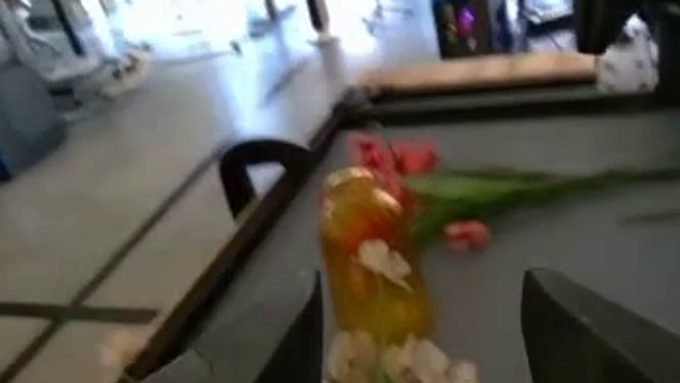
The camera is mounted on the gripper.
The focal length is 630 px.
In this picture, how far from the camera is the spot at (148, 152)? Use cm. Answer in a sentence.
The camera is separated from the spot at (148, 152) by 316.2cm.

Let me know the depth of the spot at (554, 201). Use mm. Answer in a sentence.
The range from the camera to the spot at (554, 201) is 510mm.

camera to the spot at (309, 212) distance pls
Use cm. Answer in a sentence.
In camera coordinates, the spot at (309, 212) has a depth of 58.7cm.

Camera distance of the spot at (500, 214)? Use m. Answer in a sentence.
The spot at (500, 214) appears at a camera distance of 0.510m.

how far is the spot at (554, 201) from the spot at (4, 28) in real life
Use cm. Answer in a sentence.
A straight line from the spot at (4, 28) to the spot at (554, 201) would be 365.4cm long.

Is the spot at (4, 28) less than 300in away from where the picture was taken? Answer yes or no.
yes

